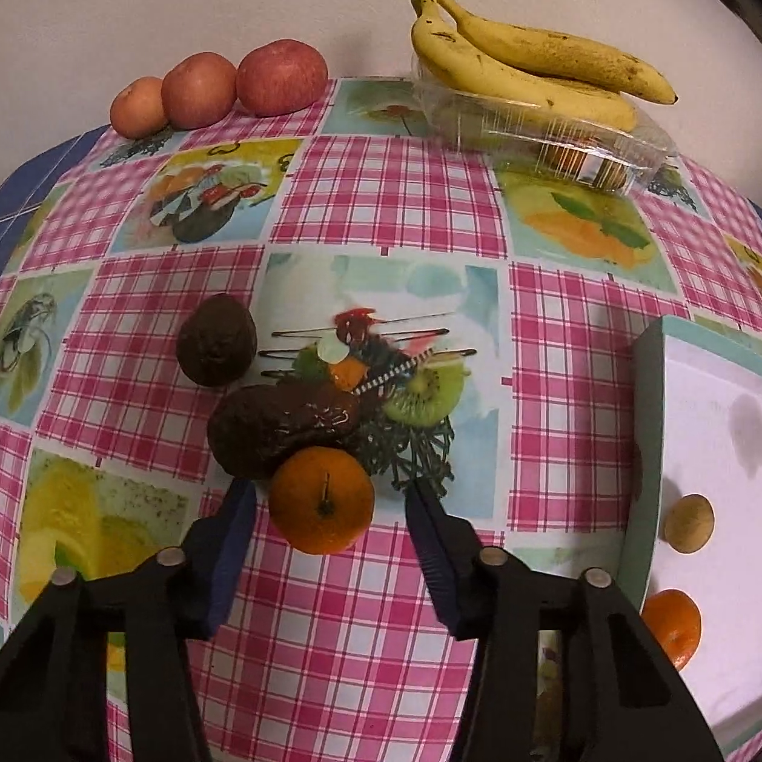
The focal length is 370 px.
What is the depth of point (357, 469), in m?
0.118
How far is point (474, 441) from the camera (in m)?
0.138
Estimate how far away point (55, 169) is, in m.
0.311
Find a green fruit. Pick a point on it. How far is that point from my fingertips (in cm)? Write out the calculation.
Where the fingertips would meet: at (330, 492), depth ≈ 12.9 cm
Green fruit: at (431, 394), depth ≈ 14.7 cm
Forward = object depth − fingertip depth = 14.7 − 12.9 = 1.8 cm
Right of the fingertips ≈ 4.1 cm
Down from the fingertips ≈ -3.5 cm
Total distance = √(forward² + right² + down²) = √(1.8² + 4.1² + (-3.5)²) = 5.7 cm
